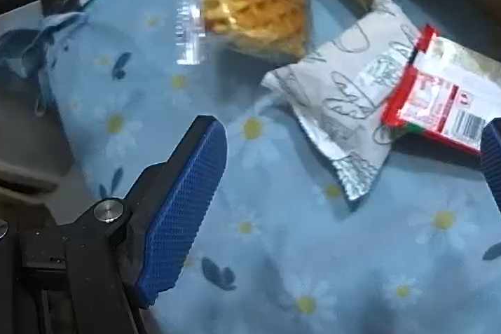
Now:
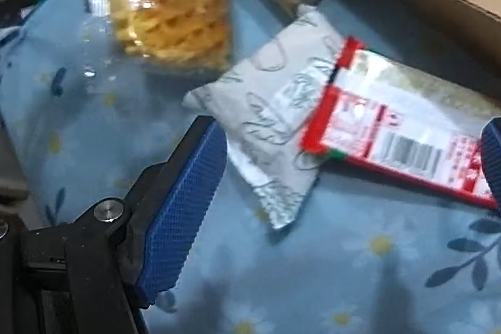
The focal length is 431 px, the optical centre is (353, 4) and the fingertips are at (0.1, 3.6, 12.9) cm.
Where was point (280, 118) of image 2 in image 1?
[363, 94]
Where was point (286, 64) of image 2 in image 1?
[369, 47]
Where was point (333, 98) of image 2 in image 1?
[412, 77]
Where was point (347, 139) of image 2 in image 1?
[424, 115]
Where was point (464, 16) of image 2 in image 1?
out of view
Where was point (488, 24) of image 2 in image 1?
out of view
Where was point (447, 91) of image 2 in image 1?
out of view
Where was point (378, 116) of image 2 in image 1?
[451, 95]
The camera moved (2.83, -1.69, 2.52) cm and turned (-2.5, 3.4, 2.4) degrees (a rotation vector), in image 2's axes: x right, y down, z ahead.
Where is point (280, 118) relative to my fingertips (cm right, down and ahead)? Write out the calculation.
Same point in image 1: (363, 94)
Lens distortion: small
With the camera's turn undone = (363, 94) rotated by (2.5, -3.4, -2.4) degrees = (341, 75)
Parallax in x = 341 - 280 = 61 px
Pixels from centre = 341 - 353 = -12 px
Depth = (focal length × move right - pixels from centre × move ahead) / parallax = (431 × 2.83 - (-12) × 2.52) / 61 = (1219.73 - (-30.24)) / 61 = 1249.97 / 61 = 20.5 cm
Right of the camera ≈ -3.6 cm
Down from the camera ≈ 5.6 cm
From the fingertips = (right, down, depth) - fingertips = (-3.6, 5.6, 20.5) - (0.1, 3.6, 12.9) = (-3.7, 2.0, 7.6) cm
Would closing now pinch that exact spot? no
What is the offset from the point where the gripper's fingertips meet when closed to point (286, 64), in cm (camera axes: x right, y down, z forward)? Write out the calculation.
Same point in image 1: (369, 47)
Lens distortion: small
With the camera's turn undone = (369, 47) rotated by (2.5, -3.4, -2.4) degrees = (345, 28)
Parallax in x = 345 - 286 = 59 px
Pixels from centre = 345 - 353 = -8 px
Depth = (focal length × move right - pixels from centre × move ahead) / parallax = (431 × 2.83 - (-8) × 2.52) / 59 = (1219.73 - (-20.16)) / 59 = 1239.89 / 59 = 21.0 cm
Right of the camera = (x - centre x) × depth / focal length = (286 - 353) × 21.0 / 431 = -3.3 cm
Down from the camera = (y - centre y) × depth / focal length = (64 - 4) × 21.0 / 431 = 2.9 cm
From the fingertips = (right, down, depth) - fingertips = (-3.3, 2.9, 21.0) - (0.1, 3.6, 12.9) = (-3.4, -0.7, 8.1) cm
Would closing now pinch that exact spot? no
